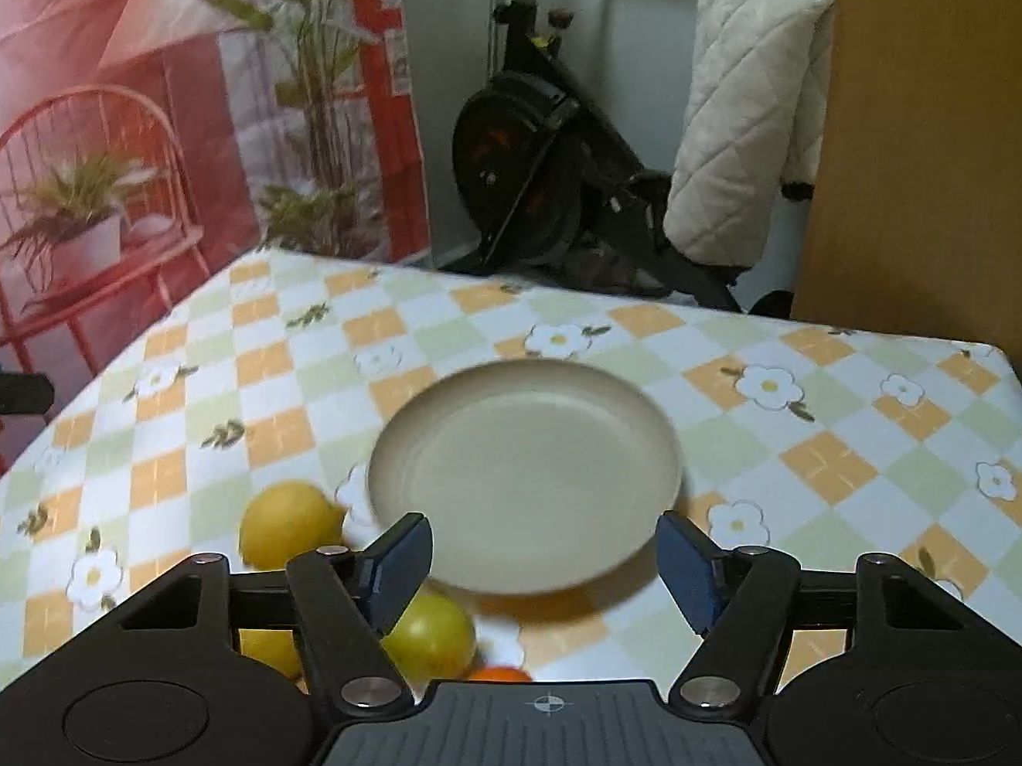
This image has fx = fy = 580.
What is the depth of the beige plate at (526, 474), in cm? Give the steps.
Physical size ~ 19.5 cm
Opposite edges: (368, 501), (683, 454)
Apparent size = sqrt((683 - 368)**2 + (501 - 454)**2) = 318 px
Distance from the camera = focal length * physical size / apparent size = 580 * 19.5 / 318 = 35.6 cm
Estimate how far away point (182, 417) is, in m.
0.436
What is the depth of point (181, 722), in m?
0.044
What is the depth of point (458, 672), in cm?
25.2
